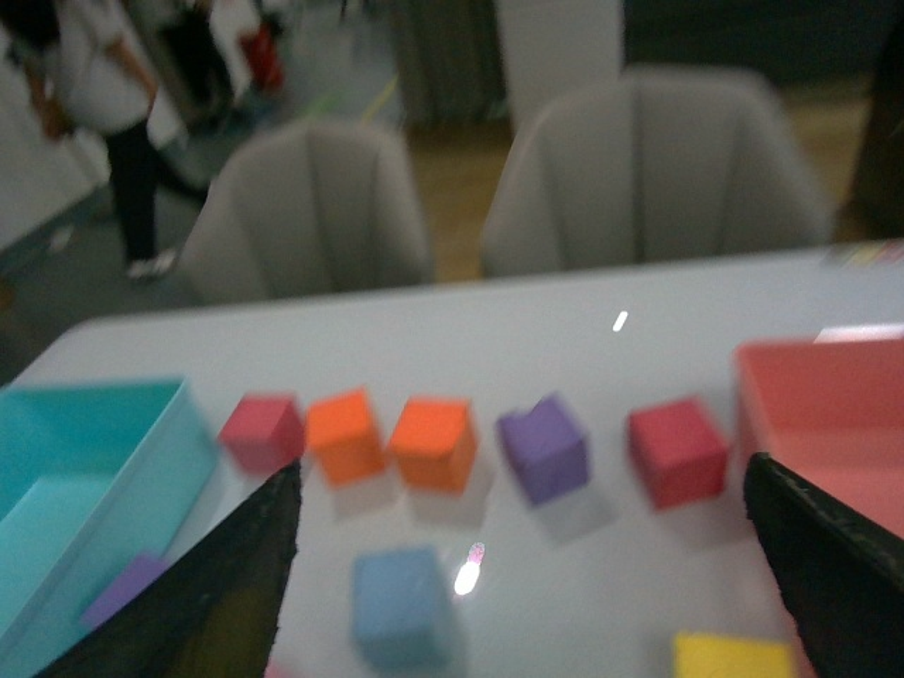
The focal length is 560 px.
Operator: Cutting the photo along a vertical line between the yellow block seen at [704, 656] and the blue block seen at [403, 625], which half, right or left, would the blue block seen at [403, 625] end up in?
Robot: left
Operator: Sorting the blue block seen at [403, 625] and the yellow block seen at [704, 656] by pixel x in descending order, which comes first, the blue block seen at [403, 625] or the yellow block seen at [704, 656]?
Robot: the yellow block
